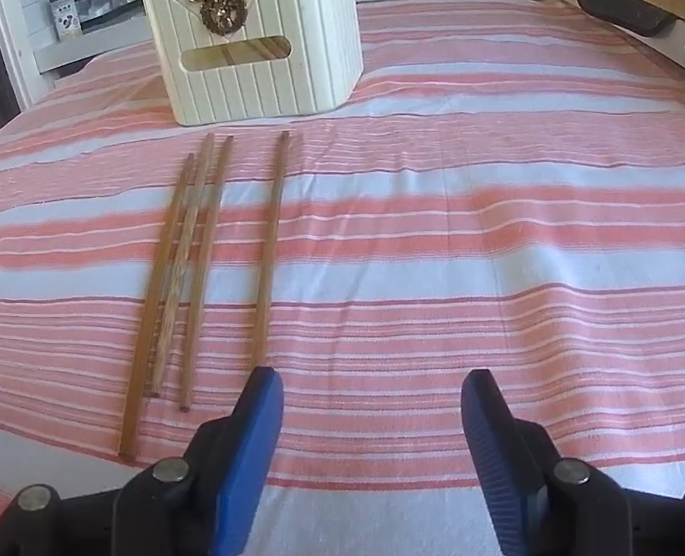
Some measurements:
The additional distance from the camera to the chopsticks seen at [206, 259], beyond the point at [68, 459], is 8.2 centimetres.
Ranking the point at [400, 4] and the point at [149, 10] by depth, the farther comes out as the point at [400, 4].
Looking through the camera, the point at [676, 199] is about 21.9 centimetres away.
